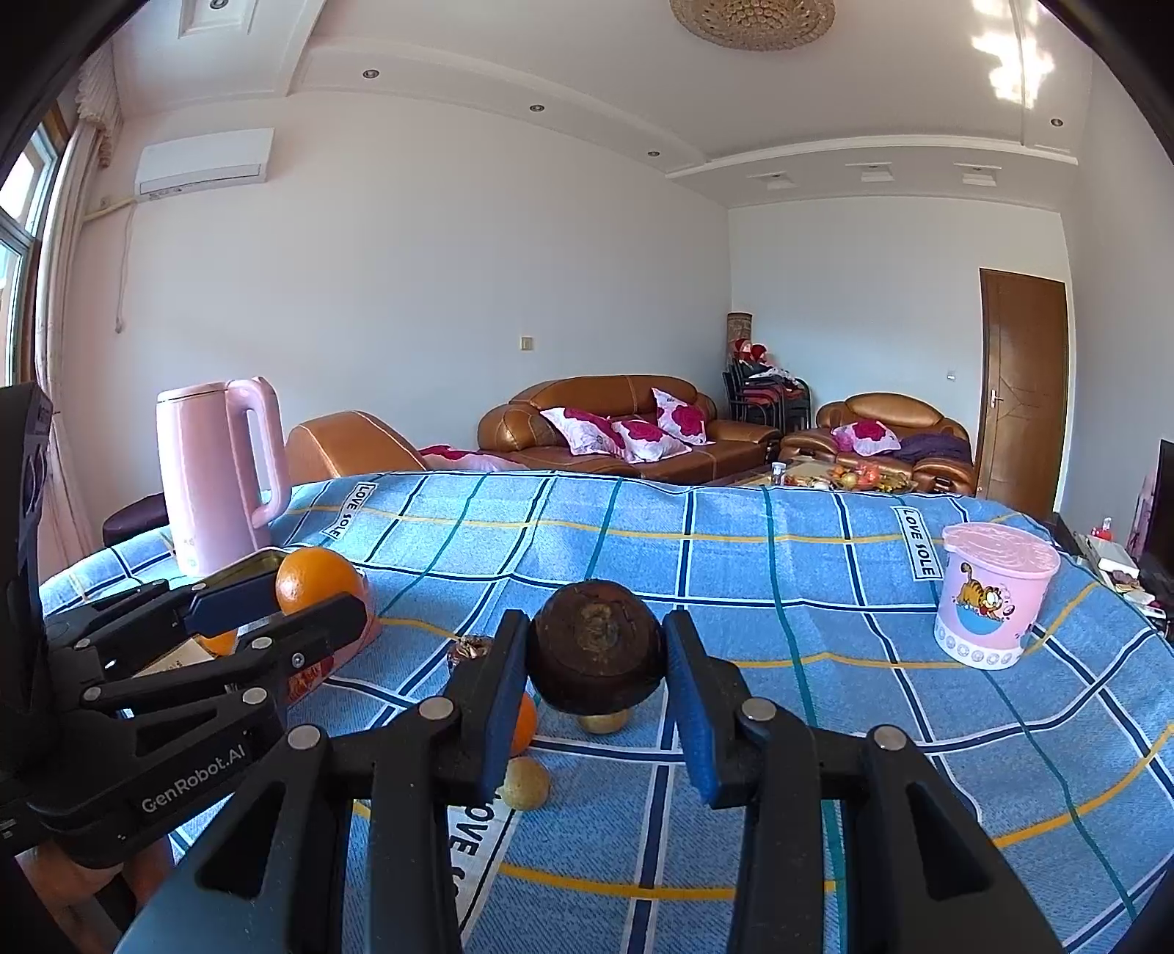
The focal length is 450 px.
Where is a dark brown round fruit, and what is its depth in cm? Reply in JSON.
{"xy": [596, 643], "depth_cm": 10.9}
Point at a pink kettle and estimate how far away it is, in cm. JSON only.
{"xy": [218, 514], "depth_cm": 37.7}
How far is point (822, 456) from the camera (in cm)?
295.5
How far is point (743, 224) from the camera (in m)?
3.897
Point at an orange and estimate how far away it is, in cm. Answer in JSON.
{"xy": [312, 574], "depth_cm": 14.4}
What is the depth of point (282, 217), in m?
1.588
